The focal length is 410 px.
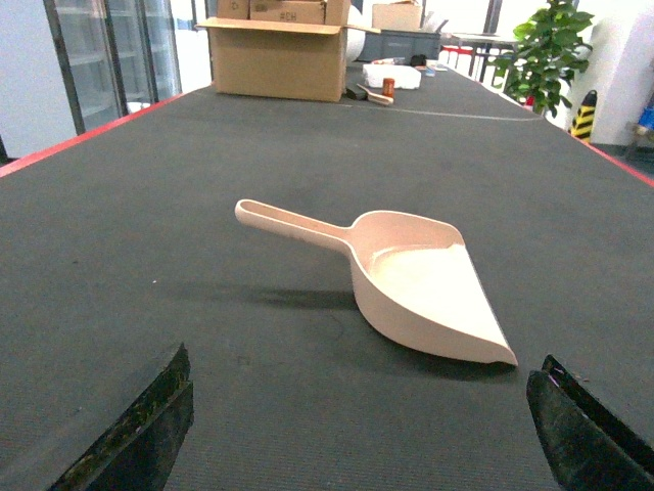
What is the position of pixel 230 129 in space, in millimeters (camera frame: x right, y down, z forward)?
(-292, -337, 1110)

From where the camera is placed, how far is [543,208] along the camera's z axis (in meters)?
0.729

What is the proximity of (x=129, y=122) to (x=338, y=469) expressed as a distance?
3.701 ft

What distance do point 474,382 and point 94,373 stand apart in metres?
0.325

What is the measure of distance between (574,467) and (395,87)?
2064 mm

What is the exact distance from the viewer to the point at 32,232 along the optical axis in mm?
546

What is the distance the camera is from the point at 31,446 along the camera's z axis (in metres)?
0.249

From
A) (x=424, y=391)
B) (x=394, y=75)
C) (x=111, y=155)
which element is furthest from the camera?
(x=394, y=75)

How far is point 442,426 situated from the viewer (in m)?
0.317

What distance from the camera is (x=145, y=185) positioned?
72.1 cm

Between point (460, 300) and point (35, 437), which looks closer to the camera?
point (35, 437)

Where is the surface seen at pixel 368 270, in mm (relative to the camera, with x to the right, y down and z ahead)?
(36, 20, 495)

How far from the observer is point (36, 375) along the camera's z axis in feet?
1.104

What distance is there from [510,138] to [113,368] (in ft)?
3.764

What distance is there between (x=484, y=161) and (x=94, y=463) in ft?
3.298

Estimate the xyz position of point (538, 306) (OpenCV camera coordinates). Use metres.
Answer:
(0.226, 0.060, 0.461)

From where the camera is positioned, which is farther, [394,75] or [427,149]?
[394,75]

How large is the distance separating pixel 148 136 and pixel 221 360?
2.714 feet

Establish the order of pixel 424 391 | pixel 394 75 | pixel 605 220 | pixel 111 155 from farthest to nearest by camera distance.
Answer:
1. pixel 394 75
2. pixel 111 155
3. pixel 605 220
4. pixel 424 391

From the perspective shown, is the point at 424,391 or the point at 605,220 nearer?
the point at 424,391

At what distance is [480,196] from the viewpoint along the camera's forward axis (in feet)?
2.496

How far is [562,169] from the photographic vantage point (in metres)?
0.932

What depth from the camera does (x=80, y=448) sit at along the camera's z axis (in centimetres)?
6.5
